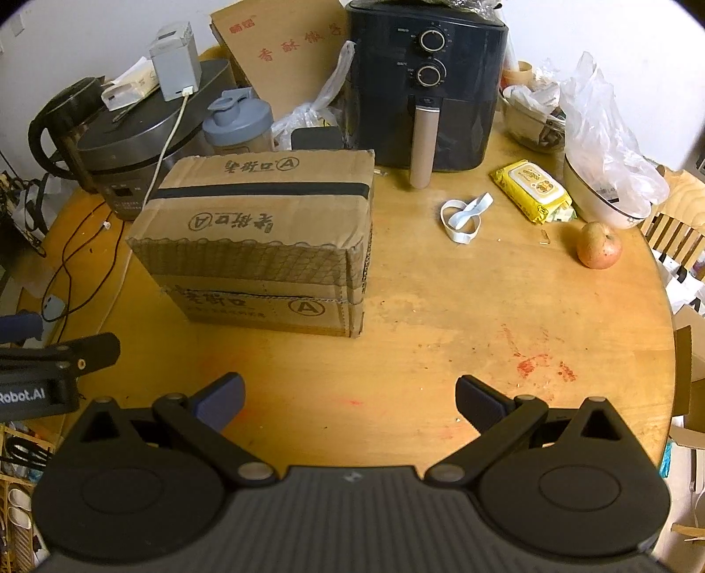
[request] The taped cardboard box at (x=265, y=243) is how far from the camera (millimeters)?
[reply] 241 mm
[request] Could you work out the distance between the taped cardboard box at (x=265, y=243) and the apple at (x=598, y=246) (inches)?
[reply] 18.1 in
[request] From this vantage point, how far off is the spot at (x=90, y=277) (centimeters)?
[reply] 42.5 cm
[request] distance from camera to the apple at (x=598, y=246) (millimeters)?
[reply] 388 mm
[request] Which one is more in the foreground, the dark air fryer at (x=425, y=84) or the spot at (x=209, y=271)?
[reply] The spot at (x=209, y=271)
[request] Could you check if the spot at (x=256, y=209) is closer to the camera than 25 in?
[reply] Yep
